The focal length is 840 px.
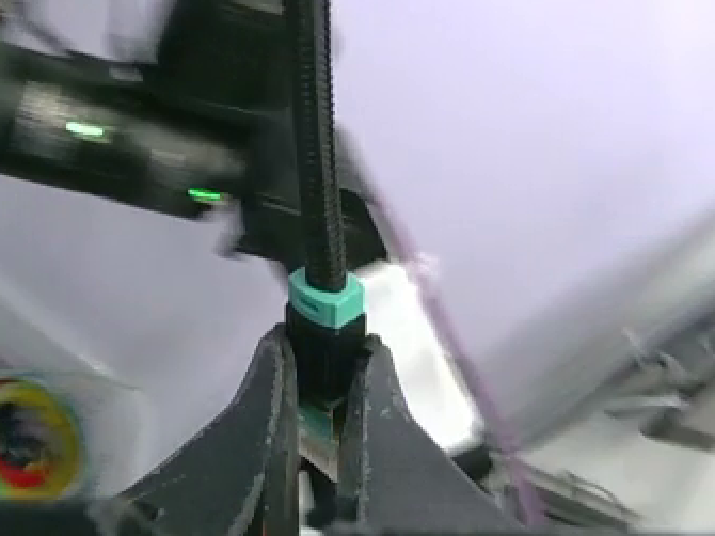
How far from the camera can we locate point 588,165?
872mm

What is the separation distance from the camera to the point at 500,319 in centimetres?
95.6

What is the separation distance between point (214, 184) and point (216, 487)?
30.8 cm

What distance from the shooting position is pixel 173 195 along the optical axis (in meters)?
0.38

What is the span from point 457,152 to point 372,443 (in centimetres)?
76.8

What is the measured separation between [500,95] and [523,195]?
11.8 cm

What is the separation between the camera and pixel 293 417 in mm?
108

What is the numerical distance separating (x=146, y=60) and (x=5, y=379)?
0.58 m

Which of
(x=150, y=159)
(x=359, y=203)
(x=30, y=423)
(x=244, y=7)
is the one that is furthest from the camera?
(x=30, y=423)

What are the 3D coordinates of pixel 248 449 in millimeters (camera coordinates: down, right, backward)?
(20, -12, -94)

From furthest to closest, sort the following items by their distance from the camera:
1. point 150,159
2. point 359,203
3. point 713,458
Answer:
1. point 713,458
2. point 359,203
3. point 150,159

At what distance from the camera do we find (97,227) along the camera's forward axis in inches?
32.72

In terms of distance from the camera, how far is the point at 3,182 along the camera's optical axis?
79.8cm

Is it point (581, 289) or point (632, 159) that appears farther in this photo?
point (581, 289)

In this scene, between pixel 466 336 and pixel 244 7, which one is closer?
pixel 244 7

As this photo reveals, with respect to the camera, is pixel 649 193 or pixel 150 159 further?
pixel 649 193

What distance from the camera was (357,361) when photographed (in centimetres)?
13.0

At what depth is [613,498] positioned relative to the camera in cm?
114.7

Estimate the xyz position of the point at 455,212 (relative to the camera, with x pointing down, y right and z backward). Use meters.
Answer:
(-0.059, 0.104, -0.880)

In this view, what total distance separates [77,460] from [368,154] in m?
0.42

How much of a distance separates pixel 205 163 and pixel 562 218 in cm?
60.1

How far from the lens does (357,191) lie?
15.72 inches

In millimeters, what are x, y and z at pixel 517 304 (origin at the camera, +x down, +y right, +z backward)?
(41, 182, -949)
